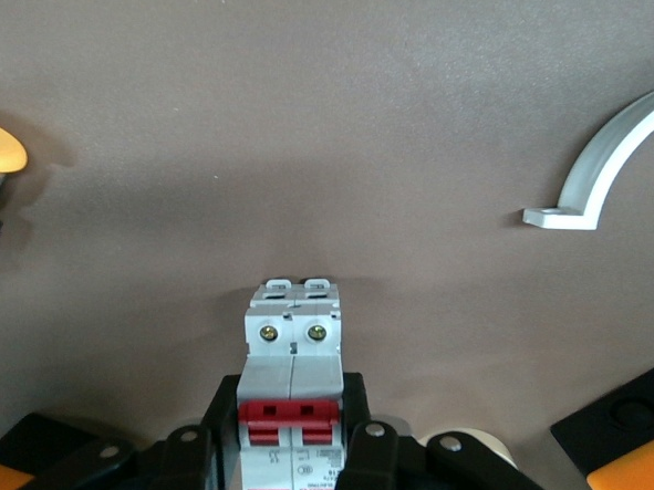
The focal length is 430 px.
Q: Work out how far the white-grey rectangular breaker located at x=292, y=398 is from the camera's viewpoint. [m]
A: 0.140 meters
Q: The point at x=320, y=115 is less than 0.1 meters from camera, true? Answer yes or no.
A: no
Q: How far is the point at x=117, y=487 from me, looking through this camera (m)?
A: 0.103 meters
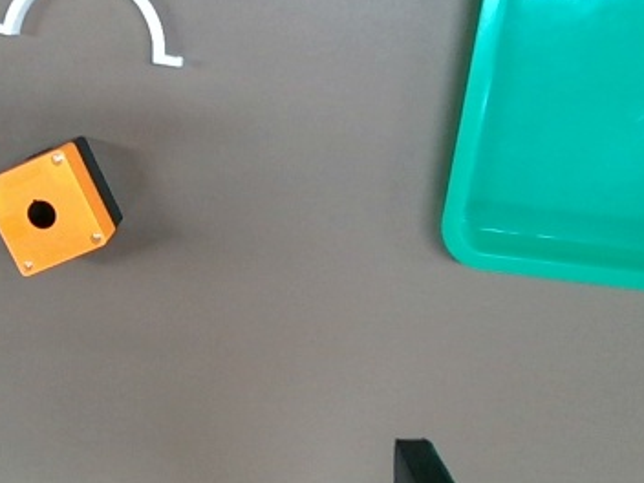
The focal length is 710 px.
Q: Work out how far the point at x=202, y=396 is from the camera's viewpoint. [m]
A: 0.622 meters
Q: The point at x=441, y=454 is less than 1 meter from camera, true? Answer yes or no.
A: yes
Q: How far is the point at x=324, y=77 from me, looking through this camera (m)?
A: 0.544 meters
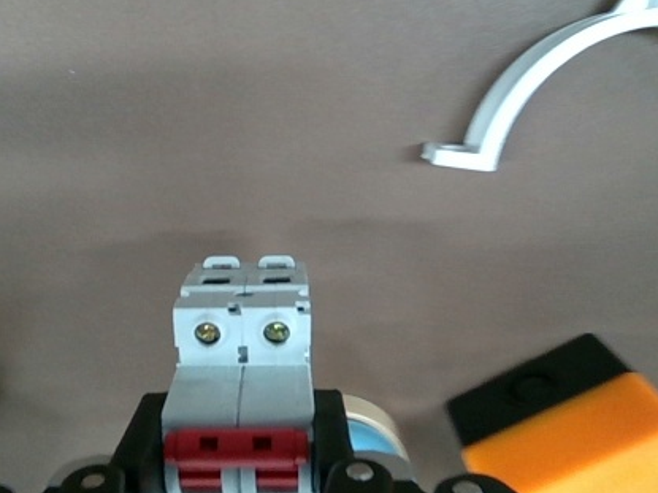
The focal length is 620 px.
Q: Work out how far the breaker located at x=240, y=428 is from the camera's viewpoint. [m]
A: 0.140 meters
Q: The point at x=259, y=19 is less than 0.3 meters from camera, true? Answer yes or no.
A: yes
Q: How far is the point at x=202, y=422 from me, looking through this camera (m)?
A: 0.141 meters
